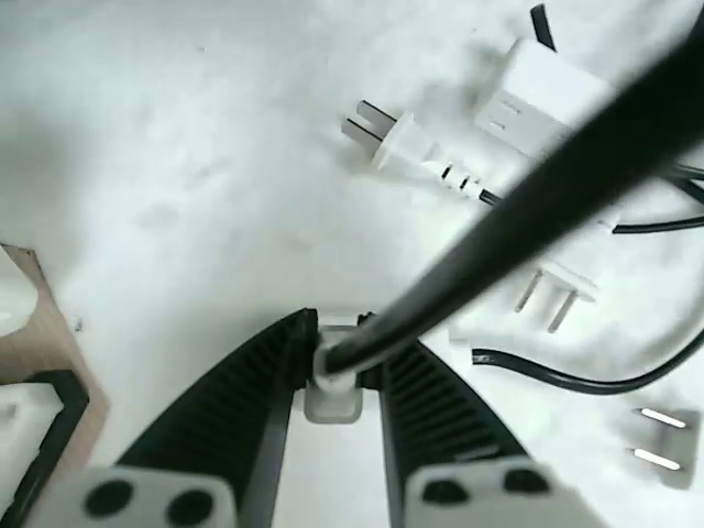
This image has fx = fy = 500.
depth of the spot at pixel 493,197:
6.9 inches
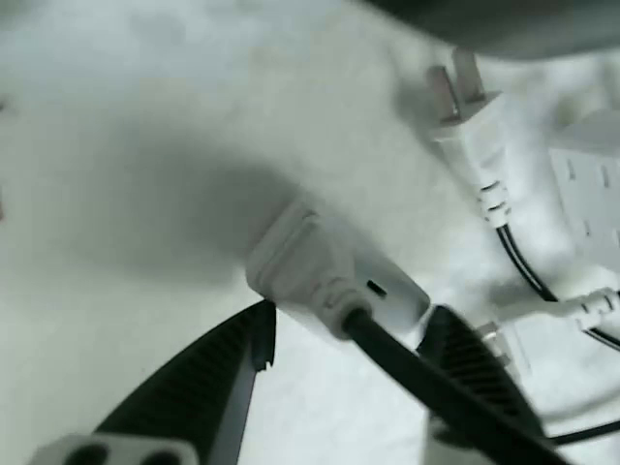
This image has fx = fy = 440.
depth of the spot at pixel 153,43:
4.2 inches
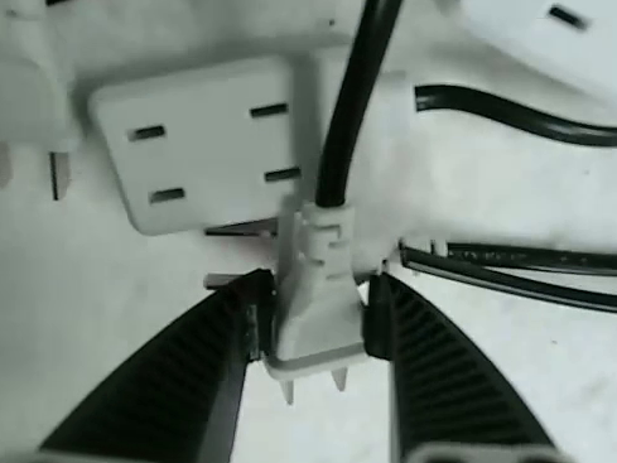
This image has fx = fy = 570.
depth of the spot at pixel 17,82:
4.0 inches
